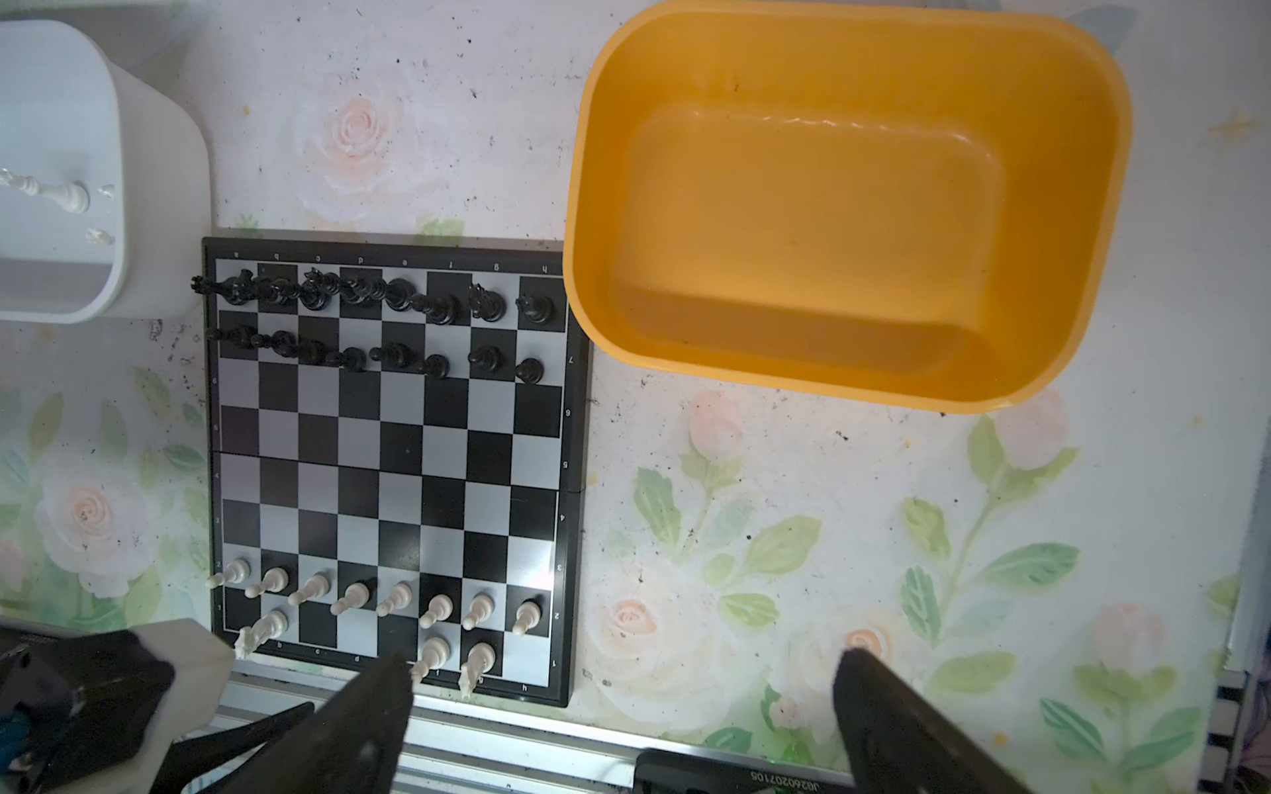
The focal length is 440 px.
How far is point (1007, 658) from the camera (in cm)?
27.8
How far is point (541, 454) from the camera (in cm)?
29.2
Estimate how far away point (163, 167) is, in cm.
28.8
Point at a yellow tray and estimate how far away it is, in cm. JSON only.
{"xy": [825, 227], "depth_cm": 26.8}
